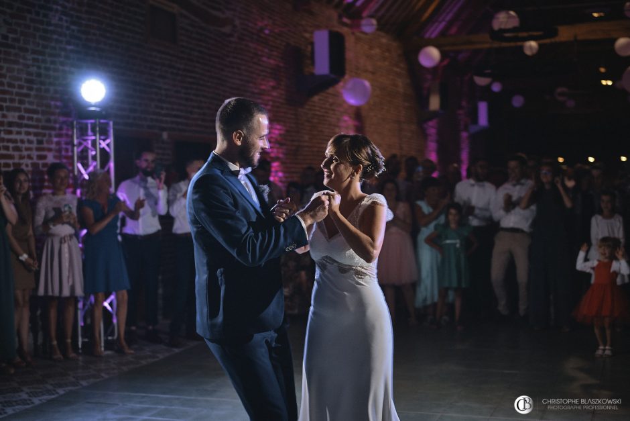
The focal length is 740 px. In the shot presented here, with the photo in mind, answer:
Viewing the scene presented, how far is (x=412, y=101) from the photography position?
55.5 ft

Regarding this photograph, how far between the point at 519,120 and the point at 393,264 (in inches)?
767

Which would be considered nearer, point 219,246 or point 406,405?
point 219,246

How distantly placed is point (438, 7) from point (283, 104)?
21.6 ft

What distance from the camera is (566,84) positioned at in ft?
76.5

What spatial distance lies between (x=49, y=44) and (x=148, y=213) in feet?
5.71

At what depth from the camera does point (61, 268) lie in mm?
5973

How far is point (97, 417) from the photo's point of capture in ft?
14.5

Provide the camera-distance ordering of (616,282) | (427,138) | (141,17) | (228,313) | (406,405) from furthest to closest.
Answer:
(427,138) > (141,17) > (616,282) > (406,405) > (228,313)

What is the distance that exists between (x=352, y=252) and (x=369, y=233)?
11 cm

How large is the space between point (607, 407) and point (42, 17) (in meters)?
5.48

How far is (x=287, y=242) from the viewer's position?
2.45m

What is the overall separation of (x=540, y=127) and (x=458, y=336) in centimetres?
2018

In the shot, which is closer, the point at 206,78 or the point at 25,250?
the point at 25,250

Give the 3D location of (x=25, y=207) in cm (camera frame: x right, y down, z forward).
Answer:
(-230, -2, 584)

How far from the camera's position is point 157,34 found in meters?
8.20

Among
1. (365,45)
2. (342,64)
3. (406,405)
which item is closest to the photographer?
(406,405)

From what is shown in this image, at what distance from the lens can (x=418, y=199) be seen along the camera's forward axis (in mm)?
8133

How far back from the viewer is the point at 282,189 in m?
9.88

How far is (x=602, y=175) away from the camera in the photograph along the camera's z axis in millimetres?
7609

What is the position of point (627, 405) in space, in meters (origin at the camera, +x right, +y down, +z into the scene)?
(1.87, 1.16, 4.39)

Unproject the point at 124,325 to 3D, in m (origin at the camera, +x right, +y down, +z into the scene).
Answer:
(-1.70, 1.02, 6.56)

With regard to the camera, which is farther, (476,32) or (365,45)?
(476,32)
